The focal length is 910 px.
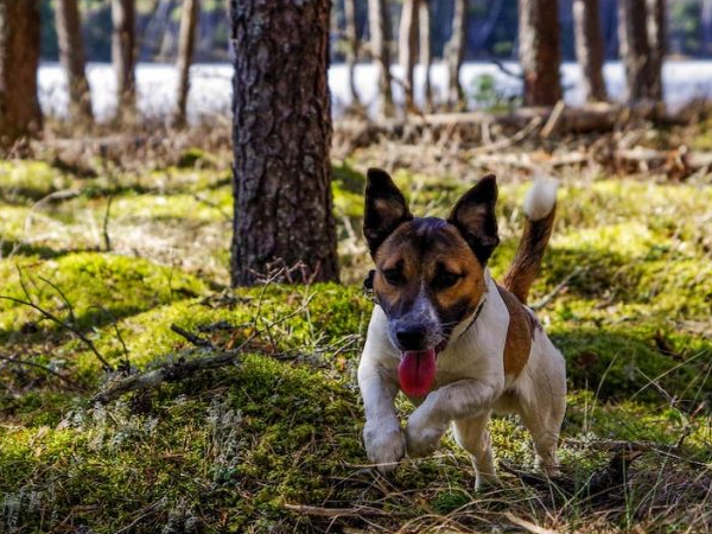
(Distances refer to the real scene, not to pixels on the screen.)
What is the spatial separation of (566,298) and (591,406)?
2046 mm

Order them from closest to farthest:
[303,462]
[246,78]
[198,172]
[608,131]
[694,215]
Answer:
[303,462] → [246,78] → [694,215] → [198,172] → [608,131]

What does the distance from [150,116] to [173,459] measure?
37.1ft

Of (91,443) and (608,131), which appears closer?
(91,443)

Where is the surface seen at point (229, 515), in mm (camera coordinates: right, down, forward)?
(-506, 993, 3628)

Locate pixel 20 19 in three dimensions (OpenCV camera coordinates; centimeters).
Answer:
(-418, -310, 1101)

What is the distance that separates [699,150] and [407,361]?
10.5 meters

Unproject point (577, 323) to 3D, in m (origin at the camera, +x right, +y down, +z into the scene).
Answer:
(1.56, 0.40, 6.66)

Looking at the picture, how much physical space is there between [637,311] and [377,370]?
383cm

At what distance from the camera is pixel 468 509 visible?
351 cm

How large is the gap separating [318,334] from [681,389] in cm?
233

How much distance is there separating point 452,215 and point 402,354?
2.26ft

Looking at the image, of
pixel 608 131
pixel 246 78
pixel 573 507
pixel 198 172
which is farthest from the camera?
pixel 608 131

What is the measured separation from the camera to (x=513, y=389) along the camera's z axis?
4.10m

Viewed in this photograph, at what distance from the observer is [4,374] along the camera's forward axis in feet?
16.7

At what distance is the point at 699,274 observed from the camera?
279 inches

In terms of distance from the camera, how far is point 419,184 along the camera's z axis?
9.06 m

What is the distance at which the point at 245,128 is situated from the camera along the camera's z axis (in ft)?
18.5

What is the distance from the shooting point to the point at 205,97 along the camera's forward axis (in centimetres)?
1512

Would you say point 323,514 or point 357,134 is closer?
point 323,514

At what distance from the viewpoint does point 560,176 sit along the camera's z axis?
1080cm

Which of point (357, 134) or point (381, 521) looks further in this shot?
point (357, 134)

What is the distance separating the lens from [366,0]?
68.4m
